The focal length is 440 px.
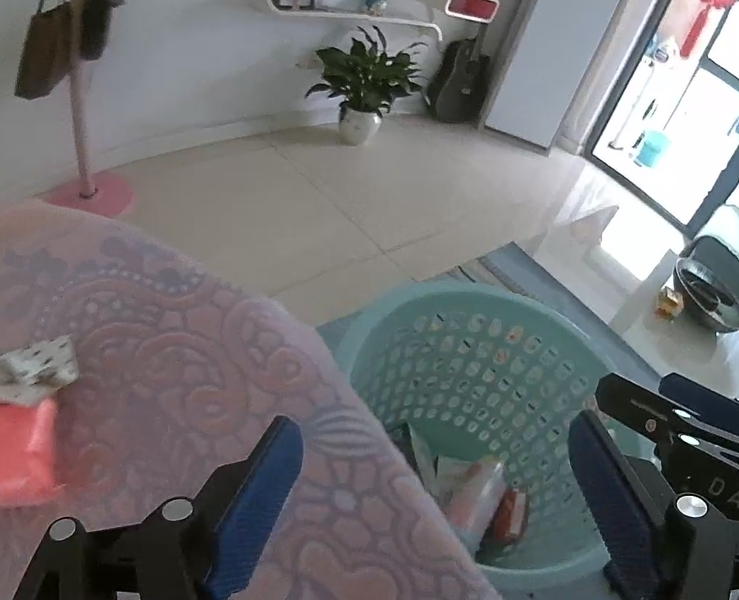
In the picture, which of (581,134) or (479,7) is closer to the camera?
(479,7)

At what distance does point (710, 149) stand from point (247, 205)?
11.771 ft

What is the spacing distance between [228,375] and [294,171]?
159.5 cm

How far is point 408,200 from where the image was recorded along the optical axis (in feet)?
5.530

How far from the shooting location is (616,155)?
112.05 inches

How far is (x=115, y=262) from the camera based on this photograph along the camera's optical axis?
20.7cm

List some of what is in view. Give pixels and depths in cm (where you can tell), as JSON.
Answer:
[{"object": "basket", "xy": [437, 350], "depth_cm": 41.8}, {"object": "pink packet", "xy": [5, 463]}]

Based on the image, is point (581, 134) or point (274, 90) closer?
point (274, 90)

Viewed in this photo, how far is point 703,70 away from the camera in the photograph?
257.4 cm

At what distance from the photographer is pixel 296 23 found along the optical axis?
4.963 feet

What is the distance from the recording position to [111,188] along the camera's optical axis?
4.389ft

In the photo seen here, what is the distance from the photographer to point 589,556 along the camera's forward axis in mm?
220

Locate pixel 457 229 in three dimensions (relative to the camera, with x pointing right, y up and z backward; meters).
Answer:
(0.330, 0.269, -1.628)

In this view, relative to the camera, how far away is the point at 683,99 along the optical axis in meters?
2.792

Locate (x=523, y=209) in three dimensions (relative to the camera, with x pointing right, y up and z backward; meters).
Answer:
(0.691, 0.420, -1.874)

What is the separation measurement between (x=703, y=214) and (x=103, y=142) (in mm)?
3246

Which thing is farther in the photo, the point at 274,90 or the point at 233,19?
the point at 274,90

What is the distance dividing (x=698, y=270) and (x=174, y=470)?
4.341 ft
